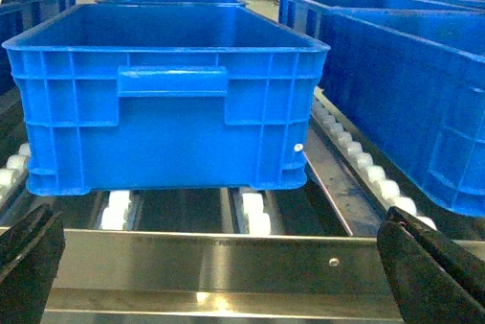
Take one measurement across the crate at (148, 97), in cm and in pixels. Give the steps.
Real size ~ 28.5 cm
Opposite edges: (22, 101), (311, 92)
Size in pixels = sqrt((311 - 22)**2 + (101 - 92)**2) = 289 px
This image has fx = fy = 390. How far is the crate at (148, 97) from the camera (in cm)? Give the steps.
Distance from the camera = focal length * real size / size in pixels = 390 * 28.5 / 289 = 38.5 cm
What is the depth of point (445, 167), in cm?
40.4
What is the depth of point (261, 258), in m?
0.340
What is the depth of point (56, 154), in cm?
38.9
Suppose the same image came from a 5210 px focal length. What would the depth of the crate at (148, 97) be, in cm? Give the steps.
Distance from the camera = focal length * real size / size in pixels = 5210 * 28.5 / 289 = 513.8 cm
